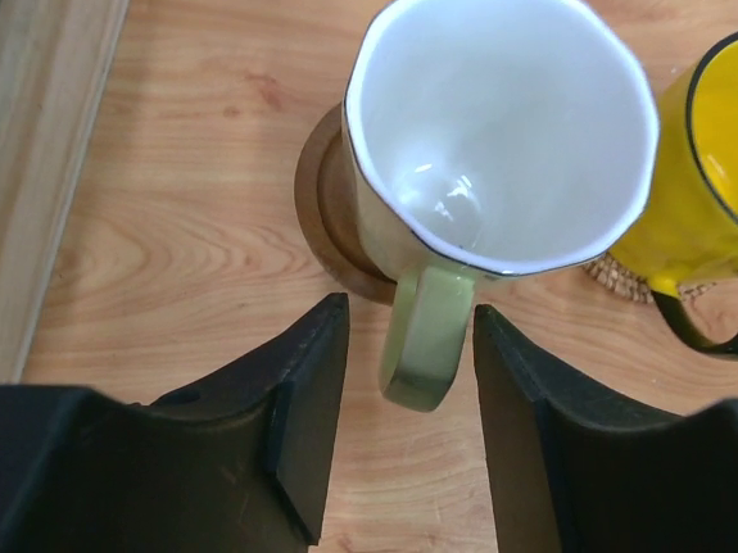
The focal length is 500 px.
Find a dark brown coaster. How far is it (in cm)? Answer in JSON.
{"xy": [322, 187], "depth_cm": 23.3}
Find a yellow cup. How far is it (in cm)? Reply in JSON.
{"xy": [728, 213], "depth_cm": 16.3}
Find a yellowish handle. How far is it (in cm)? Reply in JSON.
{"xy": [434, 297], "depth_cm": 12.7}
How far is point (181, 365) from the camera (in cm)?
21.6
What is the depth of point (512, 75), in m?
0.157
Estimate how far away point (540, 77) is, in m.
0.151
